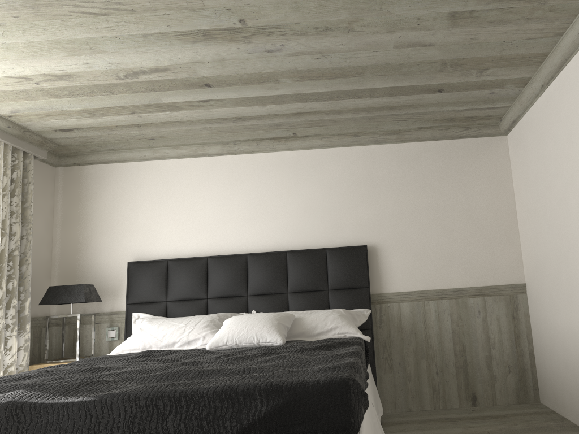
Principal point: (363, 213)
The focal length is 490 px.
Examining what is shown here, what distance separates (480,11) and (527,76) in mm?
1159

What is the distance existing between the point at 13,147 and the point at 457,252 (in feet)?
14.0

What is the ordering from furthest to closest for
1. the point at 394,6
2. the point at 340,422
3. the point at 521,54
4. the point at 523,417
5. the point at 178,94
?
the point at 523,417 → the point at 178,94 → the point at 521,54 → the point at 394,6 → the point at 340,422

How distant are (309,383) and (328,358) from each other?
2.28 ft

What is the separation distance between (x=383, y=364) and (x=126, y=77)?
336 centimetres

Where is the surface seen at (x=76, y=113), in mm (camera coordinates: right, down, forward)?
(-2402, -836, 4128)

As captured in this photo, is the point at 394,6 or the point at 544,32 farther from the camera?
the point at 544,32

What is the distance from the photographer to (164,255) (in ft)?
16.6

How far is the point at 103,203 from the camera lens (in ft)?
16.9

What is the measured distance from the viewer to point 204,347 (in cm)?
421

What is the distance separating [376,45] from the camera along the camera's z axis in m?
3.36

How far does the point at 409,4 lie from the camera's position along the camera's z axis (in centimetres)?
291

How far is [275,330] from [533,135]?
111 inches

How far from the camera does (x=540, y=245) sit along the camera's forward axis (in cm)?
446

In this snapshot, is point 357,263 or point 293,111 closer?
point 293,111

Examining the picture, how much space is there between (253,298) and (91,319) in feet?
5.47

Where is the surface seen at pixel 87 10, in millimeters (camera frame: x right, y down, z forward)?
(-1540, -1132, 2756)

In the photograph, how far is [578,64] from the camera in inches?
136

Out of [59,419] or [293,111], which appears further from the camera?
[293,111]

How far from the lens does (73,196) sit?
518 centimetres

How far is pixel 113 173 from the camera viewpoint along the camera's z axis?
5.21 m

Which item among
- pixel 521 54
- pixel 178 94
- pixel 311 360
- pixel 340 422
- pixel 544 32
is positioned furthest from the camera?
pixel 178 94

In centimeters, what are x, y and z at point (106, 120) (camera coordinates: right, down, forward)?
(-225, -81, 432)
